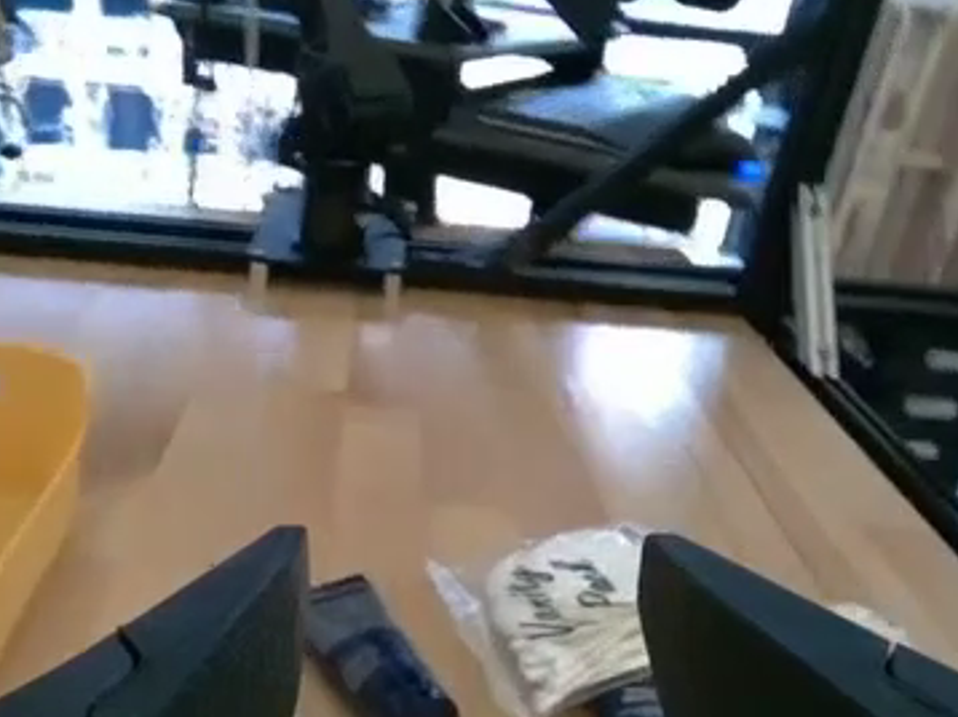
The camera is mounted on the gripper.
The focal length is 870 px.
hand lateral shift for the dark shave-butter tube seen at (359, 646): Left: 23 millimetres.
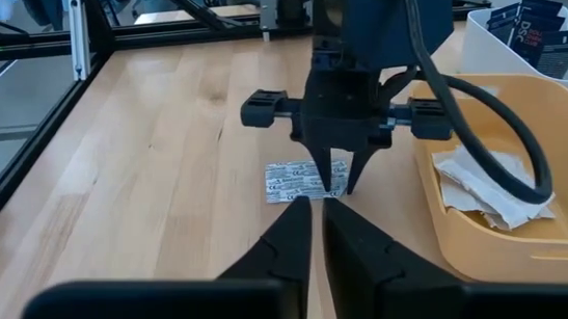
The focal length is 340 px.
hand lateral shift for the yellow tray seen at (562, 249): Right: 162 millimetres.
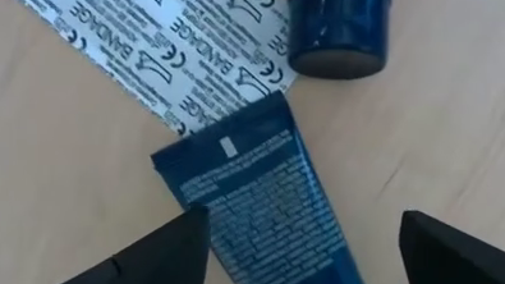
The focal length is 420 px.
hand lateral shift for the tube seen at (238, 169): Left: 18 millimetres.
